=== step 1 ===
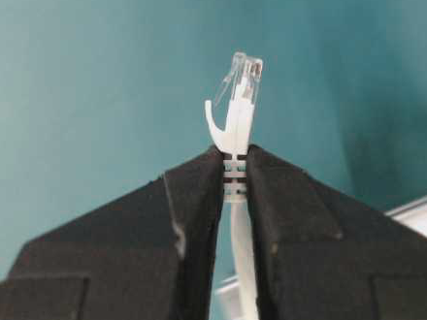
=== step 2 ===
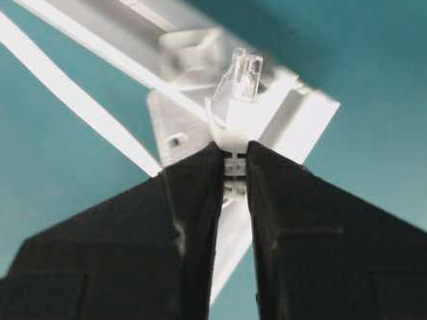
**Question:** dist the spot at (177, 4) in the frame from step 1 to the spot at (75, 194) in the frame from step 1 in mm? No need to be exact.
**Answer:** roughly 78 mm

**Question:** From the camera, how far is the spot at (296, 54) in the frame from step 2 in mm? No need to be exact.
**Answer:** roughly 253 mm

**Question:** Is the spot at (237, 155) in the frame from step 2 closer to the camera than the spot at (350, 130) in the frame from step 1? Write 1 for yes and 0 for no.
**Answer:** 1

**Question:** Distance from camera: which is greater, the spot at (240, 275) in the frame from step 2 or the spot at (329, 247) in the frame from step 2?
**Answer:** the spot at (240, 275) in the frame from step 2

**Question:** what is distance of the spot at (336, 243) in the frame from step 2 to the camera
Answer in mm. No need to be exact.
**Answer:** roughly 87 mm

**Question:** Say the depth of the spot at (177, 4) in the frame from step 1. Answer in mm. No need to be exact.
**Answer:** roughly 230 mm

